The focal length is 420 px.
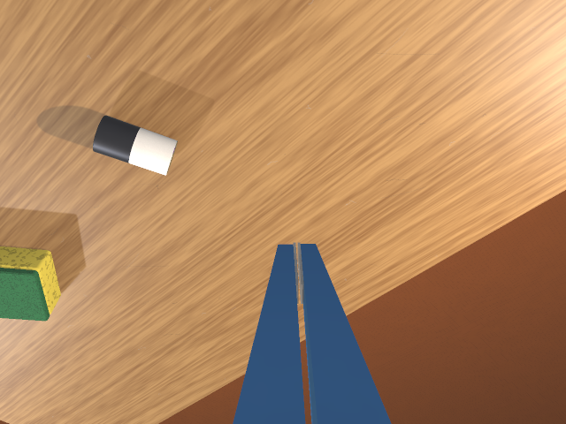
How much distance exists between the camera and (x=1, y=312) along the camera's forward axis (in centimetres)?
35.6

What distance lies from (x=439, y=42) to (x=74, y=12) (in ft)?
0.740

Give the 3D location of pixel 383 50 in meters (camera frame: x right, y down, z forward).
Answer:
(0.065, -0.104, 0.269)

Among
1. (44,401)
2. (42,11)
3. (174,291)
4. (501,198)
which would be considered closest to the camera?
(42,11)

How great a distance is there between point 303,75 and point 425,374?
6.064 feet

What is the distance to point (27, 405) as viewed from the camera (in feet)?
1.628

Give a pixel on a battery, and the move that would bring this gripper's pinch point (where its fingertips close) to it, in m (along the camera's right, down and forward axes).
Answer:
(134, 145), offset (-0.104, -0.061, 0.101)

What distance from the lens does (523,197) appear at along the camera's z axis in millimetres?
340

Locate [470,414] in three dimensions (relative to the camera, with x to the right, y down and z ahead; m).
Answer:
(0.914, 0.987, 2.034)

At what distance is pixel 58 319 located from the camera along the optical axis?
16.14 inches

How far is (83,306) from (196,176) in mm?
190

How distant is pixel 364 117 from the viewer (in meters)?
0.296

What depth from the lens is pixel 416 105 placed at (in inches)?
11.48

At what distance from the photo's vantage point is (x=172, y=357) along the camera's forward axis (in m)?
0.450

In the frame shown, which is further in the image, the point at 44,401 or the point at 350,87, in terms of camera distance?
the point at 44,401

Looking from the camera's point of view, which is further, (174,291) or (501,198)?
(174,291)

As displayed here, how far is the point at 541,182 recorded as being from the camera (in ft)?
1.090

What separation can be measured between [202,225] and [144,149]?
0.298 feet
